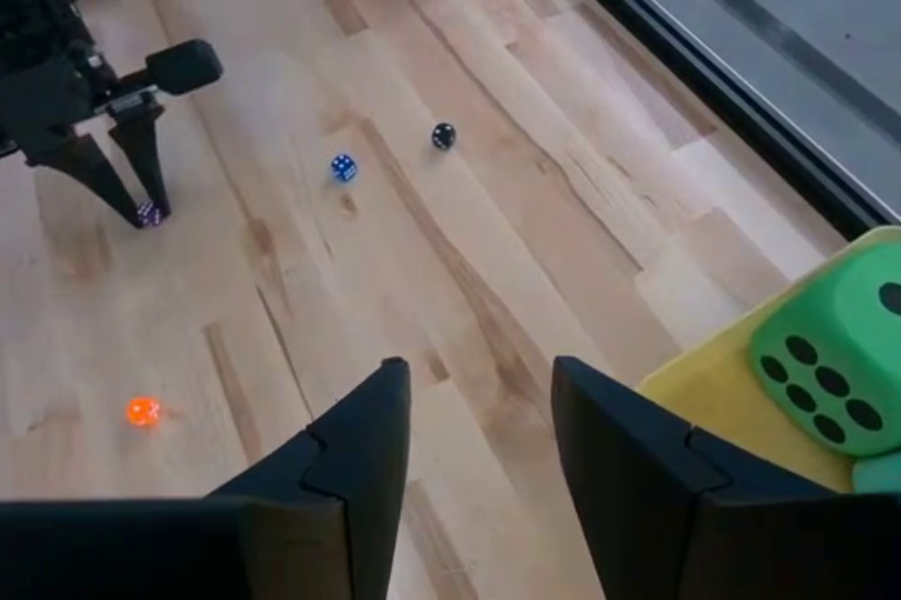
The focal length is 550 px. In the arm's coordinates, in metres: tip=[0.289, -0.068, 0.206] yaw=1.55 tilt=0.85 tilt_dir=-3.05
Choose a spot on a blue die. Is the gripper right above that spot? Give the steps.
Blue die: pixel (342, 167)
Spot straight below the gripper: (511, 510)
Offset right in the picture ≈ -0.109 m
Offset up in the picture ≈ 0.235 m
Picture right, in the arm's axes = (cos(yaw), sin(yaw)) = (cos(1.55), sin(1.55)) = (0.021, 1.000)
Picture up, in the arm's axes = (-sin(yaw), cos(yaw)) = (-1.000, 0.021)
Move = offset right × picture right + offset up × picture up = -0.109 × (0.021, 1.000) + 0.235 × (-1.000, 0.021) = (-0.237, -0.104) m
Goal = tip + move = (0.289, -0.068) + (-0.237, -0.104) = (0.052, -0.172) m
Distance to move = √((-0.237)² + (-0.104)²) = 0.259 m
Lined up (within 0.02 m)? 0.259 ≥ 0.02, so no
